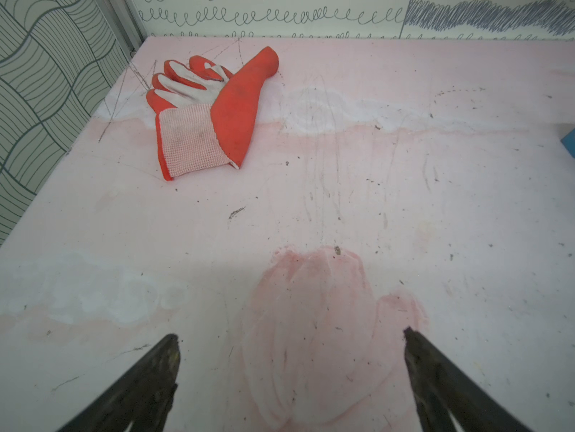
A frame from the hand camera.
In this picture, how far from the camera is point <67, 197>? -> It's 20.7 centimeters away.
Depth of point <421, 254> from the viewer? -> Maybe 16.6 centimeters.
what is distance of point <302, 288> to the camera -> Close to 16.0 centimeters.
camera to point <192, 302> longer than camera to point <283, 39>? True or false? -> false
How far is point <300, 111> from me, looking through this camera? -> Point <300, 111> sits about 24.4 centimeters away.
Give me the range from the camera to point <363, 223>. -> It's about 18.0 centimeters away.
